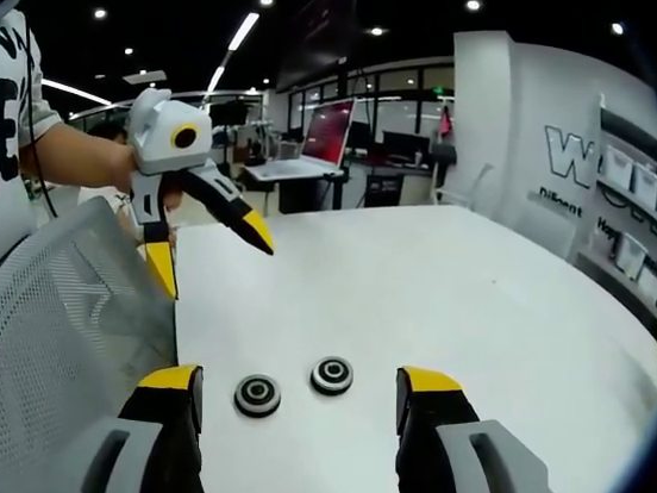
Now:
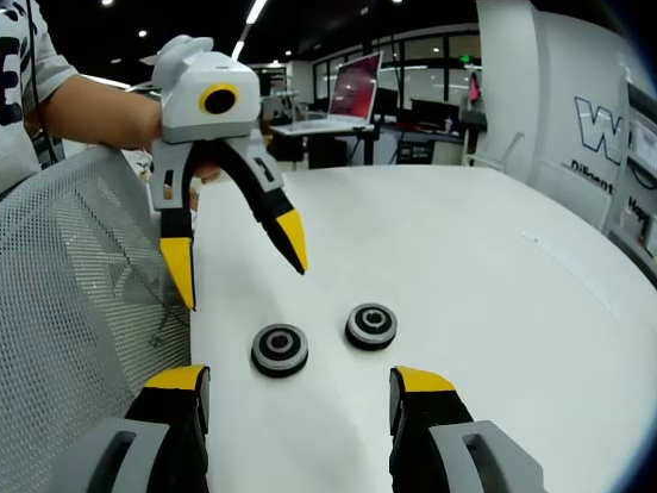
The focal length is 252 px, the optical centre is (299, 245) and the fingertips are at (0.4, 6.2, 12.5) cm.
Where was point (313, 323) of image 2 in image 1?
[284, 372]
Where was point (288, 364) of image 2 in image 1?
[265, 407]
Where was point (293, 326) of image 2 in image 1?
[268, 377]
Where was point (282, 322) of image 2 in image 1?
[259, 372]
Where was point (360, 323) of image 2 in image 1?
[322, 374]
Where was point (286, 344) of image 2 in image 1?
[263, 392]
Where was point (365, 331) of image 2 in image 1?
[327, 380]
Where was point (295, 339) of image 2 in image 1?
[270, 388]
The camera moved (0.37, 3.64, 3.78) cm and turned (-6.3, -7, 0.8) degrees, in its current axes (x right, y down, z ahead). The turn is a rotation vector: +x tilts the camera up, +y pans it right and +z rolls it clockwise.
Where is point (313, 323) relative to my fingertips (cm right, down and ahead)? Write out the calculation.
Same point in image 1: (284, 372)
Lens distortion: too large to triangulate
Estimated depth ≈ 21.6 cm
Right of the camera ≈ 1.3 cm
Down from the camera ≈ 6.9 cm
Offset = (right, down, depth) − fingertips = (1.3, 6.9, 21.6) − (0.4, 6.2, 12.5) = (0.9, 0.7, 9.1) cm
Between the fingers? no
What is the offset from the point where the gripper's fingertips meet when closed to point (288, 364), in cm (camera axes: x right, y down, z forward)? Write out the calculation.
Same point in image 1: (265, 407)
Lens distortion: too large to triangulate
Estimated depth ≈ 16.2 cm
Right of the camera ≈ -0.8 cm
Down from the camera ≈ 8.3 cm
Offset = (right, down, depth) − fingertips = (-0.8, 8.3, 16.2) − (0.4, 6.2, 12.5) = (-1.2, 2.1, 3.7) cm
Between the fingers? no
